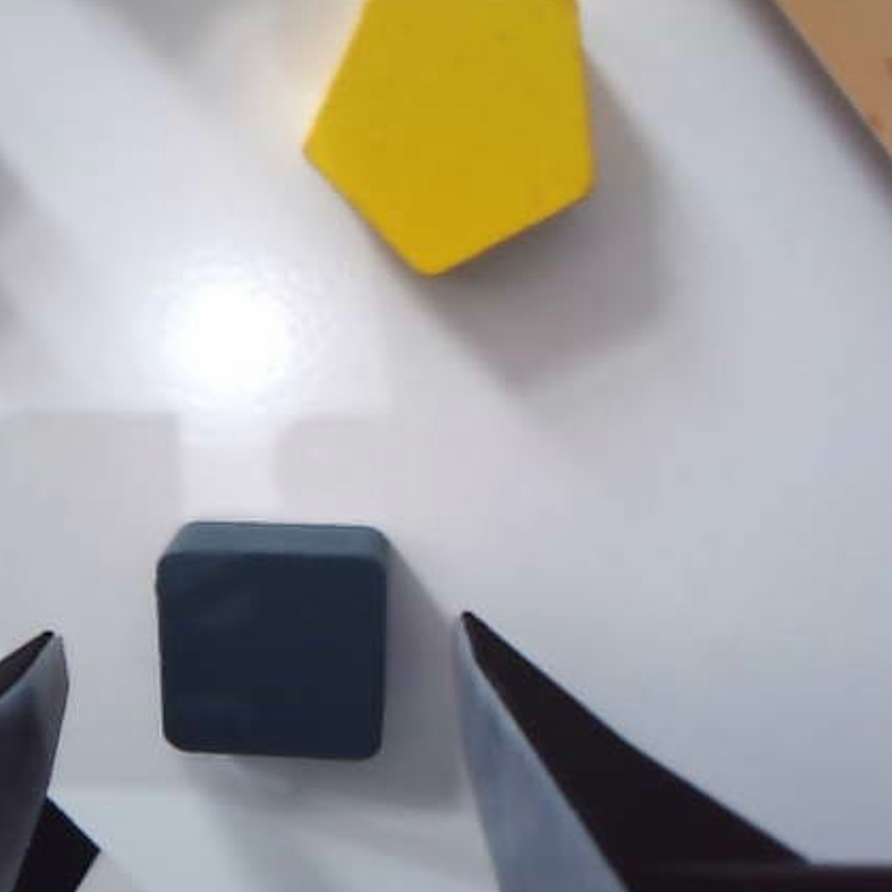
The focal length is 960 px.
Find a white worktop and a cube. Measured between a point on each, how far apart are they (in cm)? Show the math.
White worktop: pixel (232, 328), depth ~ 13.7 cm
Cube: pixel (270, 633), depth ~ 13.5 cm
Gap across the image ~ 4.3 cm
Depth gap = 13.7 - 13.5 = 0.2 cm
Distance = sqrt(gap across the image**2 + depth gap**2) = sqrt(4.3**2 + 0.2**2) = 4.3 cm
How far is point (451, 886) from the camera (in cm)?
16.0
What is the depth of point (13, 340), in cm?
14.1
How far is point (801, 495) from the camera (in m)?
0.132
